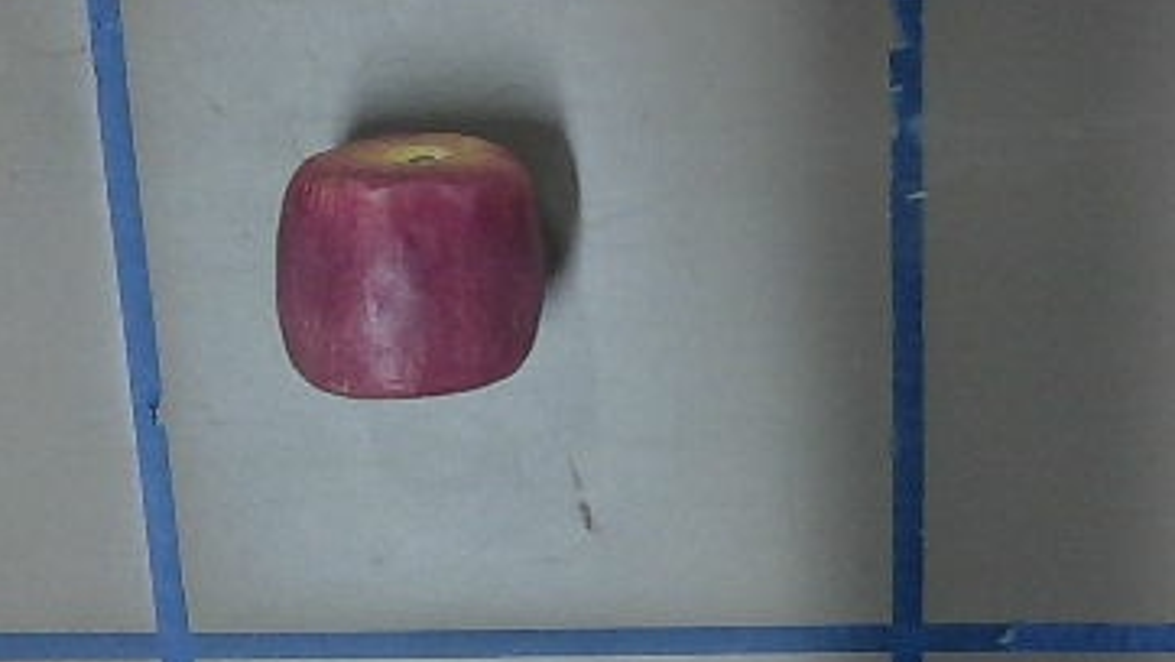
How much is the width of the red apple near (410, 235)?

7.2 cm

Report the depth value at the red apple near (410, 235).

39.3 cm

